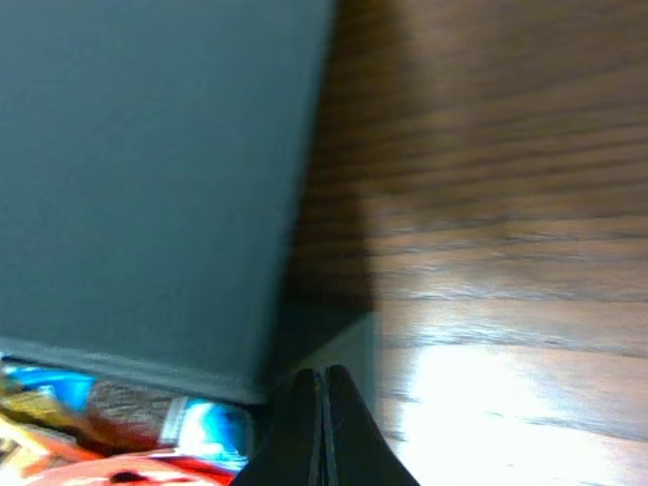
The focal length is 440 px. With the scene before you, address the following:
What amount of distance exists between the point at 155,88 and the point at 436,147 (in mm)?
96

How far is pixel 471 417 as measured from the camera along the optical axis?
144mm

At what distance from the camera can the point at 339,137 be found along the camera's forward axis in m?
0.154

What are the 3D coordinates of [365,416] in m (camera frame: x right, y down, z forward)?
(0.007, 0.028, 0.071)

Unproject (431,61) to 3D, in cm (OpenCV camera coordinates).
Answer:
(3.4, -5.8, 14.0)

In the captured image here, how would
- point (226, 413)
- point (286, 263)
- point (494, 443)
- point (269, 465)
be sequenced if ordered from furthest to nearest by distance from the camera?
point (286, 263) → point (494, 443) → point (226, 413) → point (269, 465)

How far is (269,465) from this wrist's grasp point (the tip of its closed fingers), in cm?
3.8

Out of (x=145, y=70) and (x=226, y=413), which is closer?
(x=226, y=413)

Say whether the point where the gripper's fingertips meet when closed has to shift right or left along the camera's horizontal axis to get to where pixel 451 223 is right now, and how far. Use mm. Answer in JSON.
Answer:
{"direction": "right", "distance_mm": 43}

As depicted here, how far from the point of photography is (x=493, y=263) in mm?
138

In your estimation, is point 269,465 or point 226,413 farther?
point 226,413

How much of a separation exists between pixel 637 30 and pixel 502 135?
0.139 feet

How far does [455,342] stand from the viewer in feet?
0.474

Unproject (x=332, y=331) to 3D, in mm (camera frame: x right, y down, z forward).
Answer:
(3, 31, 154)

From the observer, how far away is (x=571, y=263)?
0.130 meters

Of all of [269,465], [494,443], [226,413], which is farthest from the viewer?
[494,443]

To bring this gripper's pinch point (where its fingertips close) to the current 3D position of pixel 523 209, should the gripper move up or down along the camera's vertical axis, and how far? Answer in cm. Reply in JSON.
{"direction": "up", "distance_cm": 4.4}

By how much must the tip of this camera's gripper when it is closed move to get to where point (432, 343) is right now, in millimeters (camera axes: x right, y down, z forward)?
(38, -1, 52)

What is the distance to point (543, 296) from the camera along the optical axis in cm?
13.3

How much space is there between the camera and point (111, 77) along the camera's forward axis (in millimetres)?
152

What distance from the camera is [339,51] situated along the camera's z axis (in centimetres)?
15.1

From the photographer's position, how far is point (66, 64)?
0.526 feet

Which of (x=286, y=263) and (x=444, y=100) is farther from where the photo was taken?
(x=286, y=263)

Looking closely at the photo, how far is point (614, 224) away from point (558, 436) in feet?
0.217

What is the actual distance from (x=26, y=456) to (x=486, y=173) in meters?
0.182

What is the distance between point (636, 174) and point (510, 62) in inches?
1.87

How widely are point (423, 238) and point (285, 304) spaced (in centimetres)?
5.8
